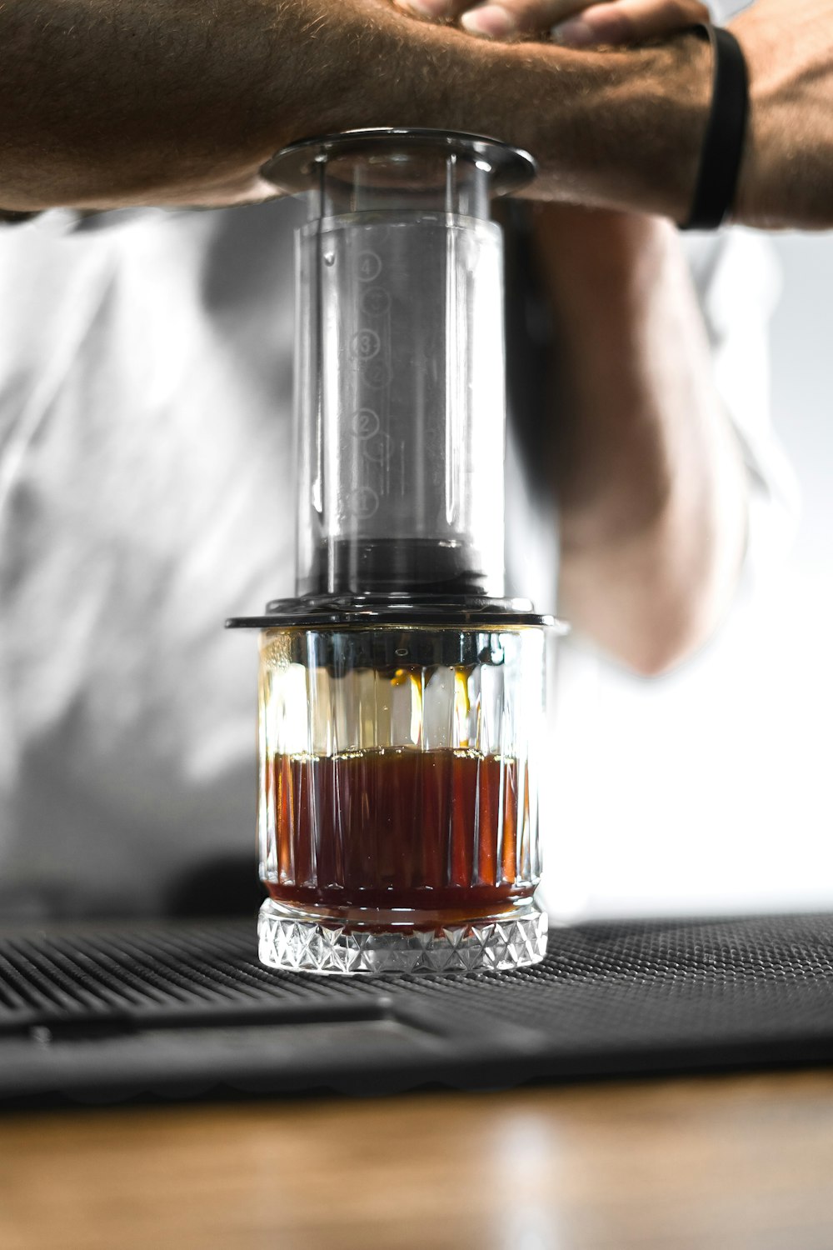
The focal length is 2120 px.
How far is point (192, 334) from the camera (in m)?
0.912
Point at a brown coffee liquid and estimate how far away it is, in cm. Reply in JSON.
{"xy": [401, 832], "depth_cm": 60.2}
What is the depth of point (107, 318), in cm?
90.6
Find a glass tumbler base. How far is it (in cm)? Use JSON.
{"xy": [400, 944], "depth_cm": 59.6}
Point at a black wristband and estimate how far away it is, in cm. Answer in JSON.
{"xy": [720, 132], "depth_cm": 69.2}
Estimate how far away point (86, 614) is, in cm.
90.9
